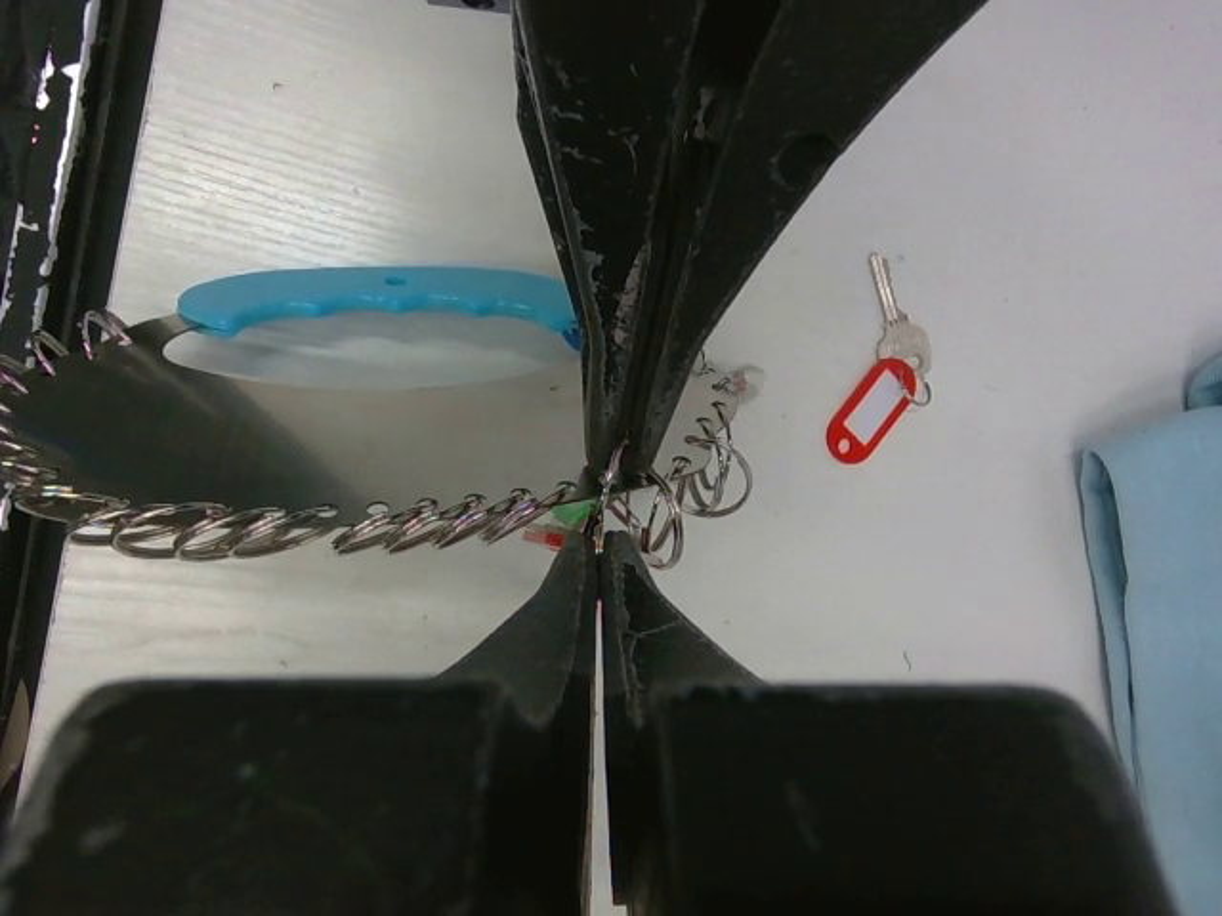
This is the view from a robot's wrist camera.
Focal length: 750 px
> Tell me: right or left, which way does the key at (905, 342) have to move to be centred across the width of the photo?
left
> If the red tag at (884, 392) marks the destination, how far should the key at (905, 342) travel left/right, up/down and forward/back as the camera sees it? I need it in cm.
1.0 to the left, 2.0 down, 0.3 back
